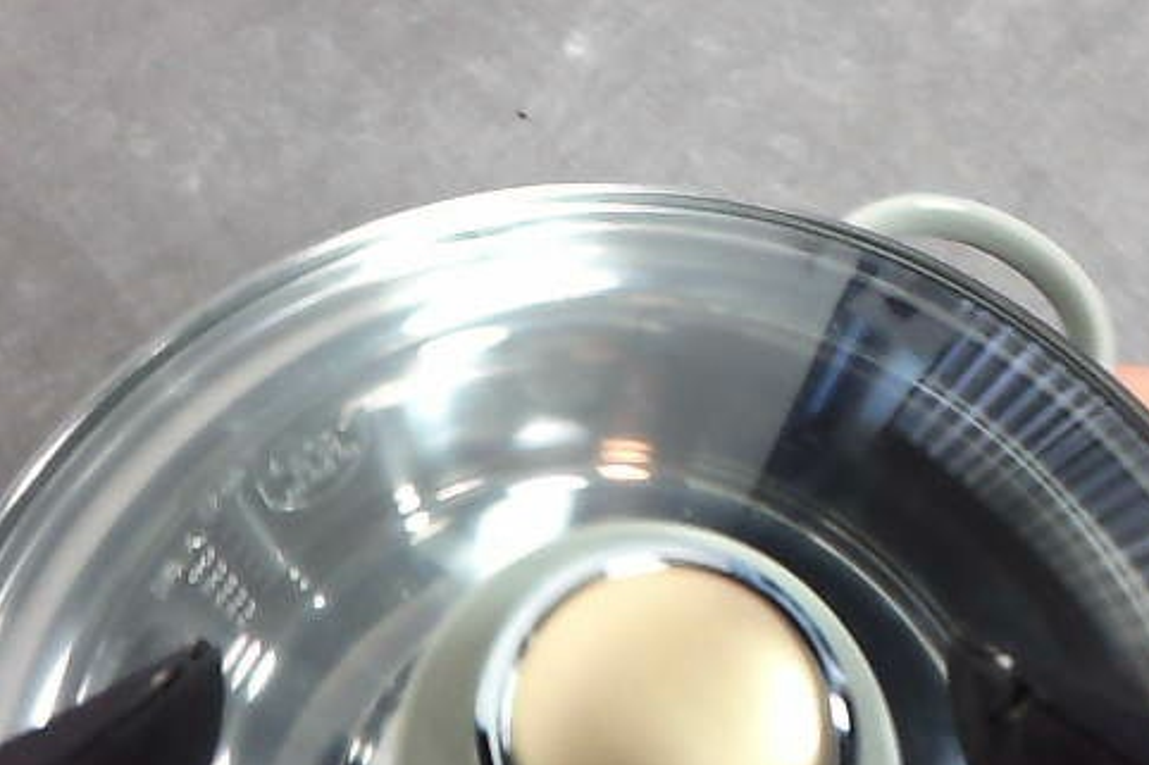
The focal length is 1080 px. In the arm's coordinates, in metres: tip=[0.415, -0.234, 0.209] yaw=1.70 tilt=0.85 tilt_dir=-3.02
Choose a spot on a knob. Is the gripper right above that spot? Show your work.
Knob: at (668, 759)
Going straight down, the gripper lands at: (586, 673)
Error right in the image ≈ 0.010 m
Error up in the image ≈ -0.010 m
Image right, in the arm's axes = (cos(yaw), sin(yaw)) = (cos(1.70), sin(1.70)) = (-0.129, 0.992)
Image up, in the arm's axes = (-sin(yaw), cos(yaw)) = (-0.992, -0.129)
Move = error right × image right + error up × image up = 0.010 × (-0.129, 0.992) + (-0.010) × (-0.992, -0.129) = (0.009, 0.011) m
New position = tip + move = (0.415, -0.234) + (0.009, 0.011) = (0.424, -0.223) m
Distance to move = √(0.009² + 0.011²) = 0.014 m
Lined up (within 0.02 m)? 0.014 < 0.02, so yes
